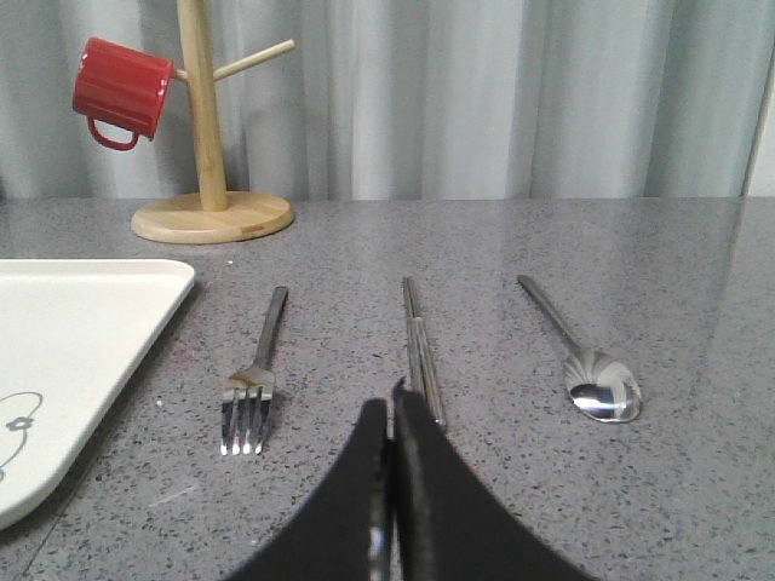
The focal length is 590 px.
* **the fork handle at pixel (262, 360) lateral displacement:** Left by 7.3 centimeters.
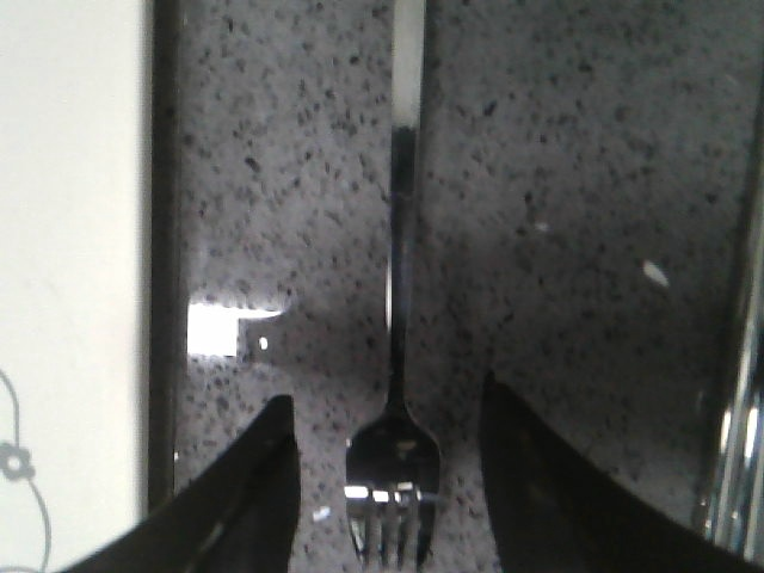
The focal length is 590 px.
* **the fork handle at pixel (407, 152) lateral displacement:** Right by 0.4 centimeters.
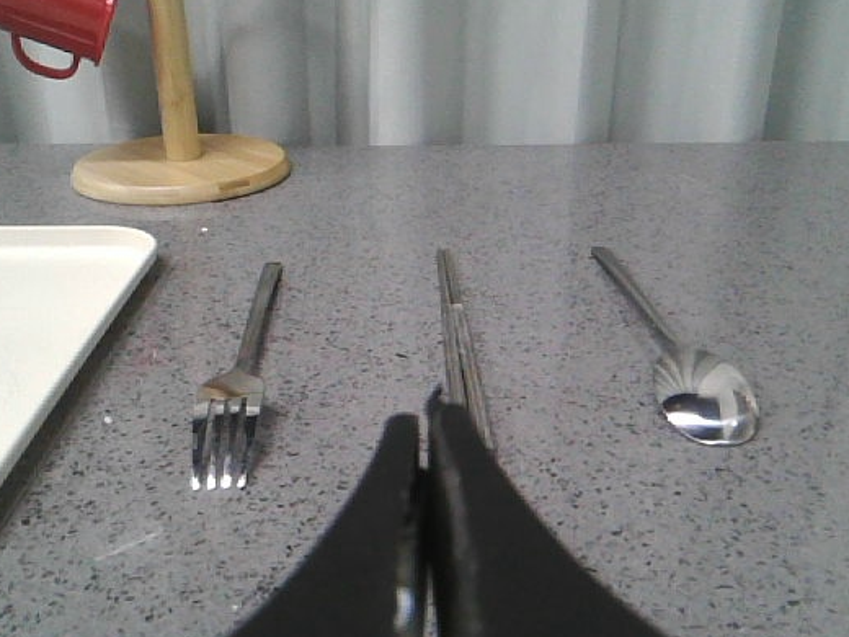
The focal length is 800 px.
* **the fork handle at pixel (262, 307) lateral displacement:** Left by 7.7 centimeters.
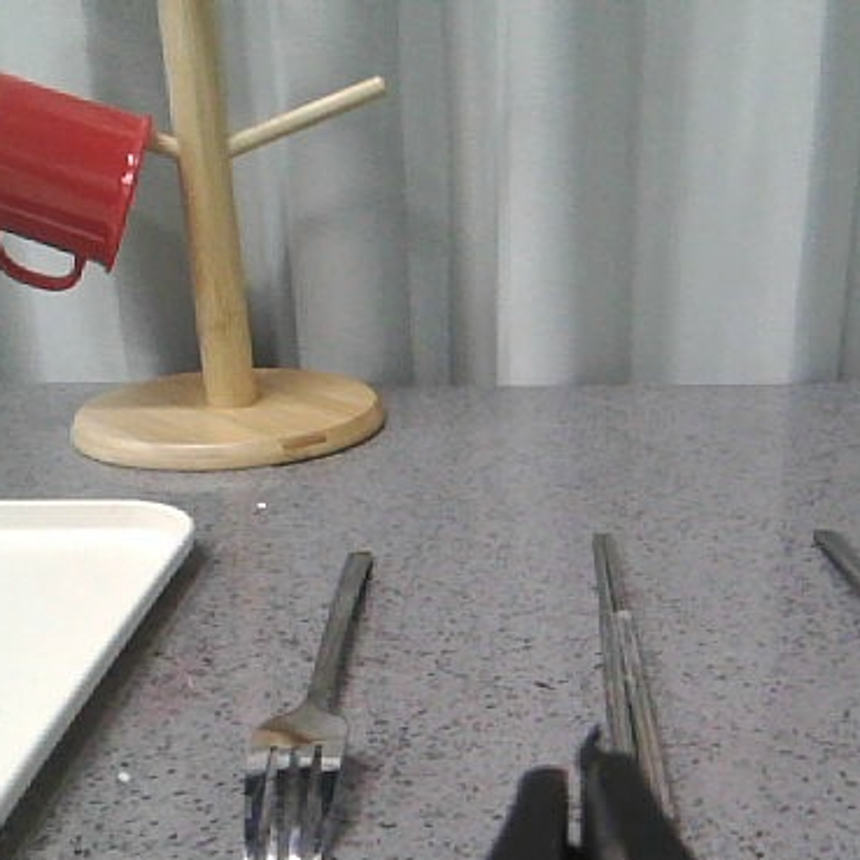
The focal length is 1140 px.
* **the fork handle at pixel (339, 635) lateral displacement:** Left by 7.6 centimeters.
